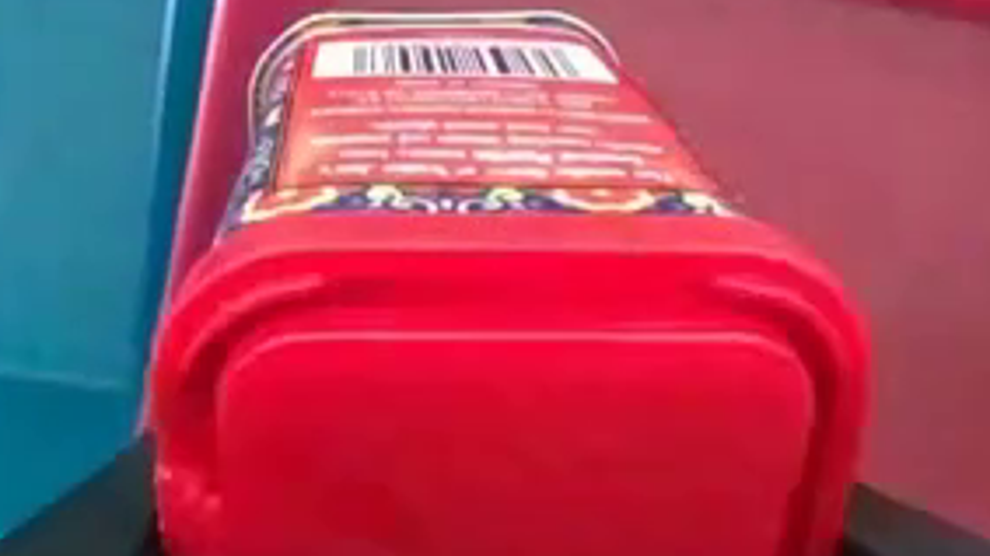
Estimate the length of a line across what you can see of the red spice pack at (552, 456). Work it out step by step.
Physical span: about 4.6 cm
Edge pixels: (155, 456), (858, 456)
Span in the image = 858 - 155 = 703 px
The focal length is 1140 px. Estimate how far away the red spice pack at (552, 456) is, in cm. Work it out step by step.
Depth = focal length * physical span / span in the image = 1140 * 4.6 / 703 = 7.5 cm
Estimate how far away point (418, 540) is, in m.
0.075
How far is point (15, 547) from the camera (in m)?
0.078
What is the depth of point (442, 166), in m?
0.084
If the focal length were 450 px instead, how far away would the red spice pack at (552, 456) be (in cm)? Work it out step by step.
Depth = focal length * physical span / span in the image = 450 * 4.6 / 703 = 2.9 cm
